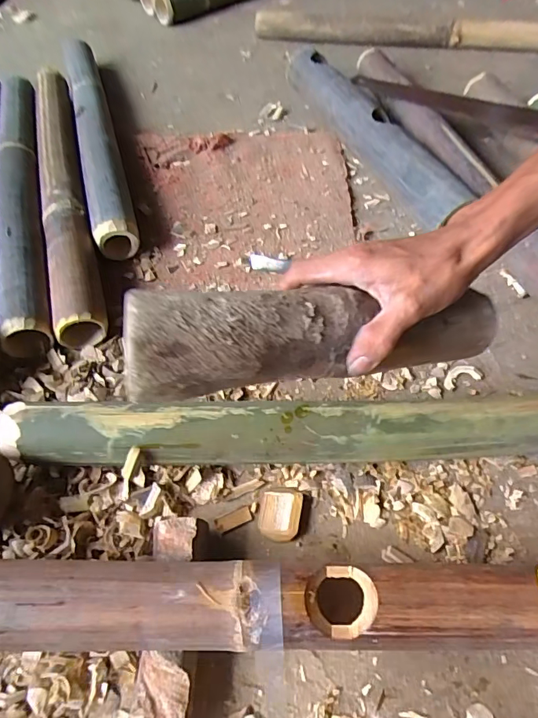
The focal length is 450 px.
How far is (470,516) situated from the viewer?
1.444 feet

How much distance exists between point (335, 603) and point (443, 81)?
97.2cm

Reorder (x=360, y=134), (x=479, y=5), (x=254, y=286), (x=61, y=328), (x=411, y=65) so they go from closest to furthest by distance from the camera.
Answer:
(x=61, y=328) < (x=254, y=286) < (x=360, y=134) < (x=411, y=65) < (x=479, y=5)

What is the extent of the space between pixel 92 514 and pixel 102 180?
1.514 feet

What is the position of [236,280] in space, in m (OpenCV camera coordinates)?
(-0.043, -0.104, 0.604)

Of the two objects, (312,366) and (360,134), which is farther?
(360,134)

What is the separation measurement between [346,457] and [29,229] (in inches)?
19.37

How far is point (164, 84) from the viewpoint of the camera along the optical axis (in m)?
0.939

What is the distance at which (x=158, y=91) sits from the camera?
93.0cm

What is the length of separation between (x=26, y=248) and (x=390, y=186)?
0.508m

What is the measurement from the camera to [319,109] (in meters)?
0.781

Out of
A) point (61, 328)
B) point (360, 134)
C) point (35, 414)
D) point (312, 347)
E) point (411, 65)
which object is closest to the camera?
point (312, 347)

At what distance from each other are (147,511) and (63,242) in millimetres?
350

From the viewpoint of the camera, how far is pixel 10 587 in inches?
12.75

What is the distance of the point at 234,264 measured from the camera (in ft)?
2.032

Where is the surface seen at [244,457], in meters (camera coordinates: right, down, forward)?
(-0.023, 0.093, 0.430)

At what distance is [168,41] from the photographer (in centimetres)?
106.1

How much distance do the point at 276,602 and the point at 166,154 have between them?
714 mm

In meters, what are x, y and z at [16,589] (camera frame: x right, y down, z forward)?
(-0.179, 0.164, 0.323)

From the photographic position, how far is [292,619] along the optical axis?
1.081 ft

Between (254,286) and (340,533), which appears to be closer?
(340,533)

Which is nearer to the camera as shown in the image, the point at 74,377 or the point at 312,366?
the point at 312,366

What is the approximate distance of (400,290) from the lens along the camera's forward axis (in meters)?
0.288
